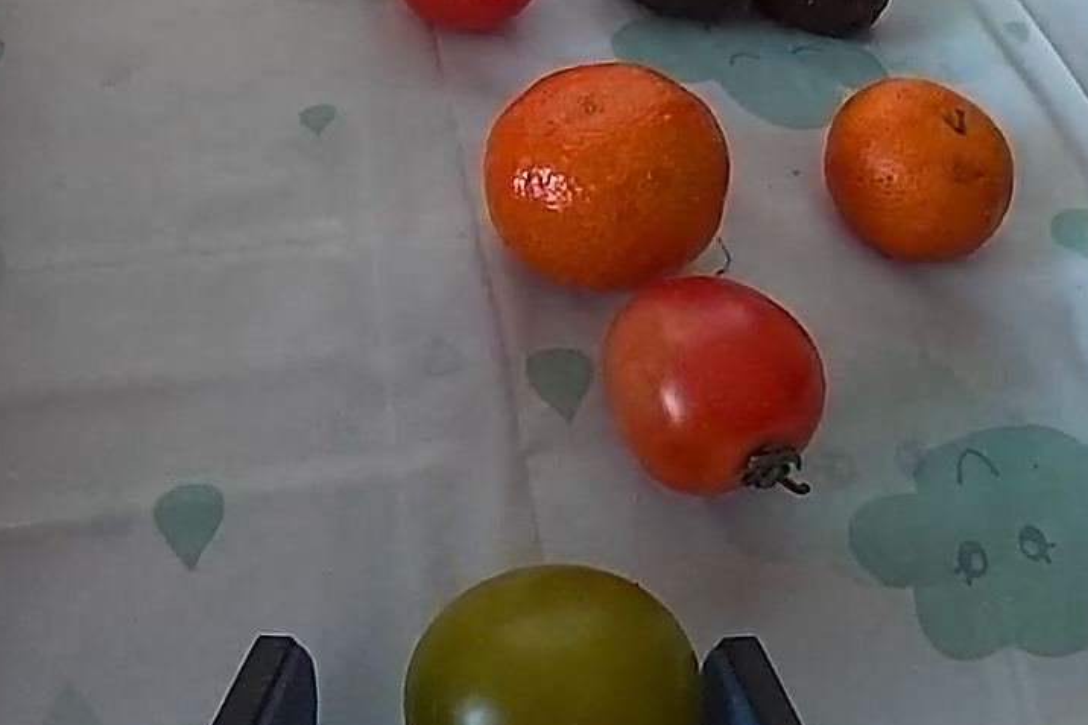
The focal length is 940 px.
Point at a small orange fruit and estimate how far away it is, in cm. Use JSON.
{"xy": [605, 164], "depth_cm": 13.9}
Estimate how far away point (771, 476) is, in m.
0.130
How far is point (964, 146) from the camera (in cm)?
15.3
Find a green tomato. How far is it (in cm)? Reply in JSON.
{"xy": [555, 686], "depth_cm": 10.1}
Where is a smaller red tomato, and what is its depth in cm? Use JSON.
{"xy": [714, 383], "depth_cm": 12.7}
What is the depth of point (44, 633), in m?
0.128
